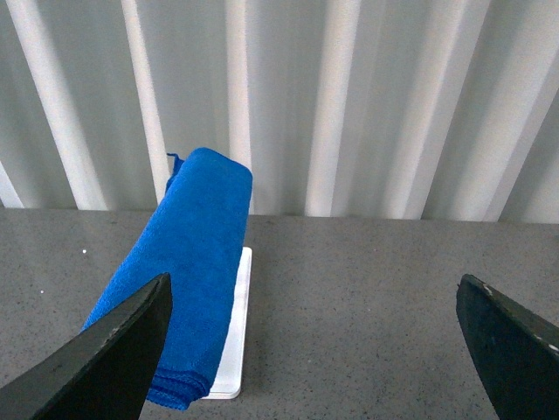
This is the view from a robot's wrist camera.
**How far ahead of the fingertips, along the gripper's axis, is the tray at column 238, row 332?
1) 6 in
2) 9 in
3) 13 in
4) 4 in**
2

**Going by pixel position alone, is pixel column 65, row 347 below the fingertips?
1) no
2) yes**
2

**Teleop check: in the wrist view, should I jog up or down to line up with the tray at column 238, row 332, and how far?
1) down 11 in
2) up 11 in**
1

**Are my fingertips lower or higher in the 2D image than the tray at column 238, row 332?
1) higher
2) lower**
1

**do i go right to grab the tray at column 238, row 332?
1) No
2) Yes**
1

